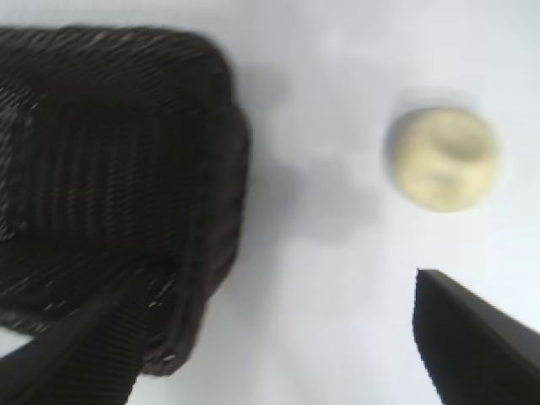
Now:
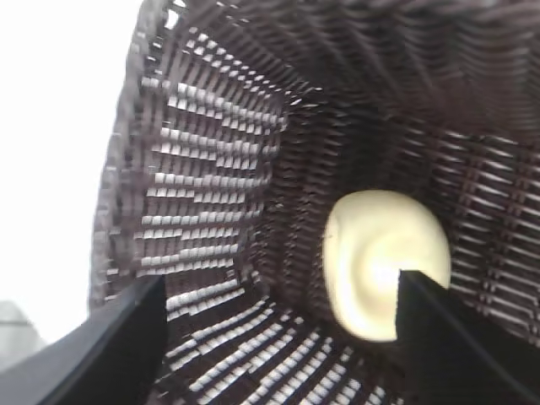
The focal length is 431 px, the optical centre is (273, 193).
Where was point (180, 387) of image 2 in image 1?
out of view
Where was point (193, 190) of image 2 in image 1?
out of view
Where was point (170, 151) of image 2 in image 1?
out of view
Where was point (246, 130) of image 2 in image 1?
out of view
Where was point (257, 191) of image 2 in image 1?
[14, 166]
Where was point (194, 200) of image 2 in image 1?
out of view
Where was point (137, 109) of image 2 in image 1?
out of view
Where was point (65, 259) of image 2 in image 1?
out of view
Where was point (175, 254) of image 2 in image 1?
out of view
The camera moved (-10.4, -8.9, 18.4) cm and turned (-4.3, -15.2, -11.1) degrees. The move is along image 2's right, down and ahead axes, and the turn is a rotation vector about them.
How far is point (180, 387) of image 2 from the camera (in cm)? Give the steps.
In image 1: out of view, so can't triangulate
Depth ≈ 19.8 cm
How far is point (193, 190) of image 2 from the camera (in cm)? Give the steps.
In image 1: out of view, so can't triangulate
Depth ≈ 23.5 cm
